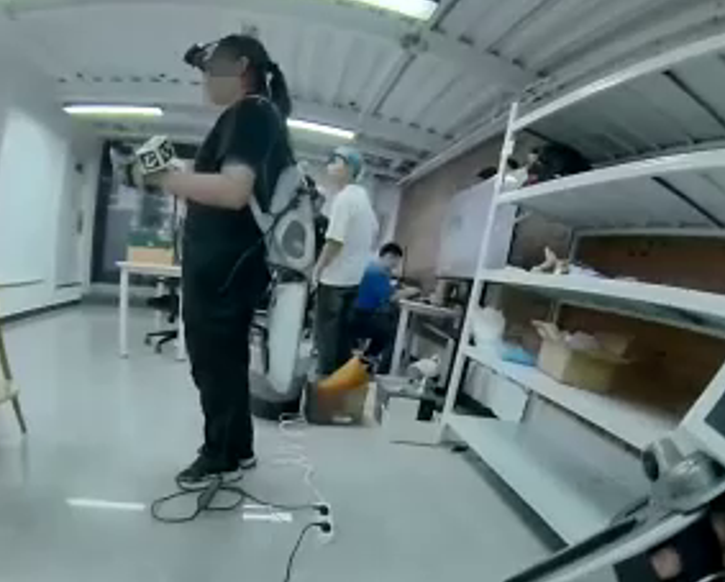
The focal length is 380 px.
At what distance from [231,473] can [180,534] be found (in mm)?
442

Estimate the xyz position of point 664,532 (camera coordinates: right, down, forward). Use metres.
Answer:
(0.126, 0.091, 0.109)

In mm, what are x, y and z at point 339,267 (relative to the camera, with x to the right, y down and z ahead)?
(-163, -165, 2823)

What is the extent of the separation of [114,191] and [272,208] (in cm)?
570.9

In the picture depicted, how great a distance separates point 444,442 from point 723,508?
7.290 feet

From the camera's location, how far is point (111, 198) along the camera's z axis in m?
5.674

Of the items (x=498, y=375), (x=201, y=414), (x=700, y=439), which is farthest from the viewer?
(x=498, y=375)

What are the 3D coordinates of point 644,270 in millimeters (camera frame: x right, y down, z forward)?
(1409, -189, 1737)

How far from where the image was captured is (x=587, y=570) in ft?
0.384

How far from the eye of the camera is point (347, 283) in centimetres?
284.7

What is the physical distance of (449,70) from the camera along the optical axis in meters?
3.554

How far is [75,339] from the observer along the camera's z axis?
11.013 ft

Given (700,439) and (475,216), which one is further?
(475,216)

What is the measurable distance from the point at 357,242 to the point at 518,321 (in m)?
1.292

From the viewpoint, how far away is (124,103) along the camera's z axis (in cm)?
409.3

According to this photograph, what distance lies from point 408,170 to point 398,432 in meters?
4.805

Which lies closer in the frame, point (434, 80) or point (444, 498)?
point (444, 498)

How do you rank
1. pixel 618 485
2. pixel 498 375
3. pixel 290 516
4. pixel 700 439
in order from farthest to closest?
1. pixel 498 375
2. pixel 618 485
3. pixel 290 516
4. pixel 700 439

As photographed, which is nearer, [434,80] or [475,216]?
[475,216]

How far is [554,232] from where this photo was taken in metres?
2.555

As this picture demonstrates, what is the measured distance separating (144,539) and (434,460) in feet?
4.709

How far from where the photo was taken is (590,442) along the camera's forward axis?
1.765 meters

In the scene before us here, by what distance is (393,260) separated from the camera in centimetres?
349.0
